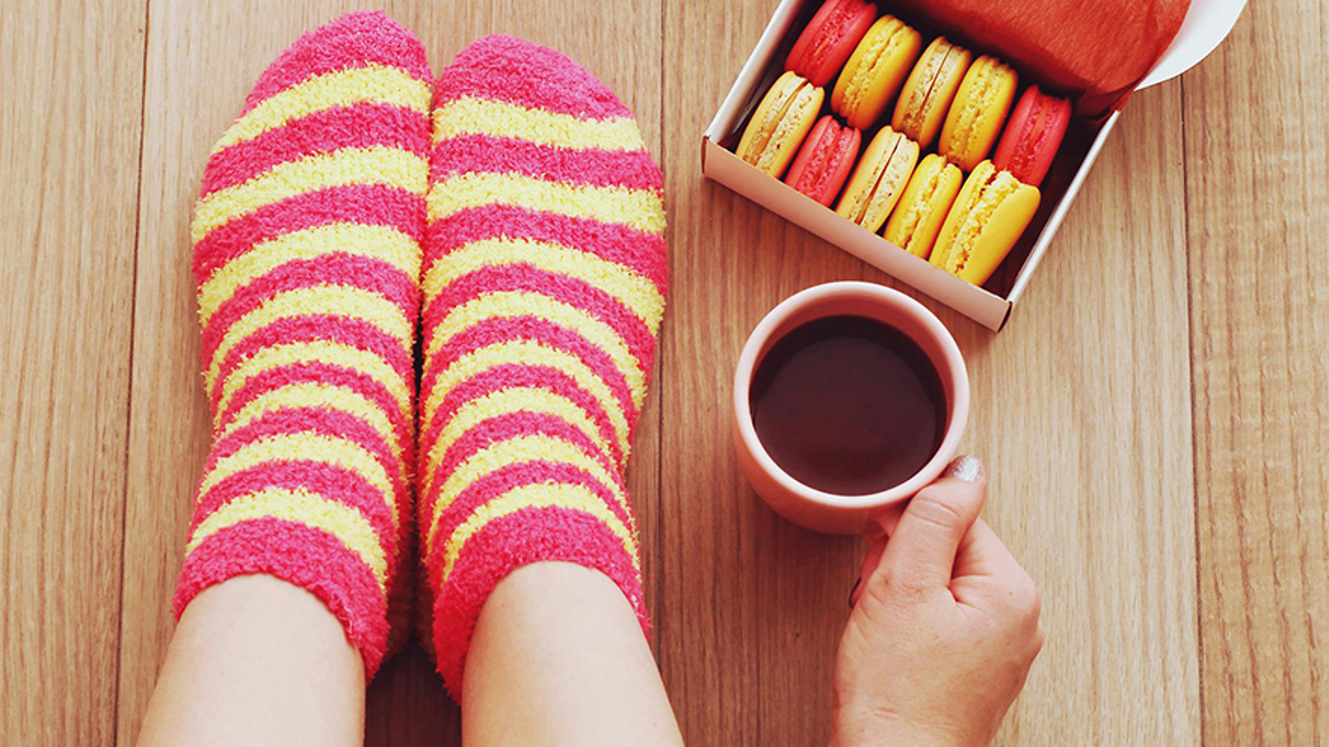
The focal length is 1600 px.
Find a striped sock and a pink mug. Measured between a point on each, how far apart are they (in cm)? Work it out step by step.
Striped sock: pixel (316, 326), depth ~ 61.9 cm
Pink mug: pixel (891, 316), depth ~ 57.3 cm
Offset across the image ~ 21.6 cm
Depth offset = 61.9 - 57.3 = 4.6 cm
Straight-line distance = sqrt(offset across the image**2 + depth offset**2) = sqrt(21.6**2 + 4.6**2) = 22.1 cm
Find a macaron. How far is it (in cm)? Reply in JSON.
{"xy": [983, 224], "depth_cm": 60.0}
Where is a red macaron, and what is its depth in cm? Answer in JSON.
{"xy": [1033, 136], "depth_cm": 60.9}
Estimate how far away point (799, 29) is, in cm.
62.5
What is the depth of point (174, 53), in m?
0.658
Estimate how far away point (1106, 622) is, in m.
0.636
